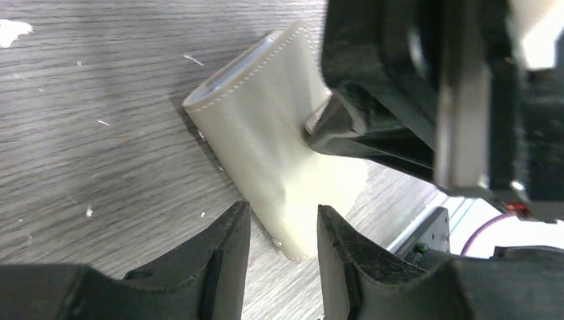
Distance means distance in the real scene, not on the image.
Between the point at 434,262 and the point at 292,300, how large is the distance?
0.522ft

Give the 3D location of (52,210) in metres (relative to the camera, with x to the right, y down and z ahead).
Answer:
(-0.078, 0.017, 0.118)

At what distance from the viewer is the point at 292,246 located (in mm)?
184

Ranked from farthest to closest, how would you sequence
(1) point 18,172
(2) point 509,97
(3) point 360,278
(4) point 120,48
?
(4) point 120,48, (1) point 18,172, (3) point 360,278, (2) point 509,97

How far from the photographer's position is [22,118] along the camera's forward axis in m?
0.112

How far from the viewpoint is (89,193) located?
127 mm

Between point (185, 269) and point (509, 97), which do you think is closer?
point (509, 97)

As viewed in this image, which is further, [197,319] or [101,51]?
[101,51]

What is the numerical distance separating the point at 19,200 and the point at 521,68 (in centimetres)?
13.7

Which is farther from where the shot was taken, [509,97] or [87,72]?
[87,72]

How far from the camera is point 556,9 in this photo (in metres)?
0.046

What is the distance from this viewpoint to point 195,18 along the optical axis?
0.156 m

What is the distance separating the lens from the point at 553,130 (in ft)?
0.155

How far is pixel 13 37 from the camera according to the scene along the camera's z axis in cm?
10.9

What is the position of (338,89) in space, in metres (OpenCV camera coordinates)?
(0.010, -0.013, 0.062)

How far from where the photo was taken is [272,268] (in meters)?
0.198

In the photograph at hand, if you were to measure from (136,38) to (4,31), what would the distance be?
42 mm

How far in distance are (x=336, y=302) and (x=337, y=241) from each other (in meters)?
0.017

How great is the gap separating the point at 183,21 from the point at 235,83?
0.129 feet

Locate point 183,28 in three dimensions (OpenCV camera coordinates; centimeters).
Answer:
(-4.2, -5.7, 15.2)

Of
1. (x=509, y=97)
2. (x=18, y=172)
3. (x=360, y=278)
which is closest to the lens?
(x=509, y=97)

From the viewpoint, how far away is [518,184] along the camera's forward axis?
45mm

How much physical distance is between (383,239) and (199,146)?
200mm
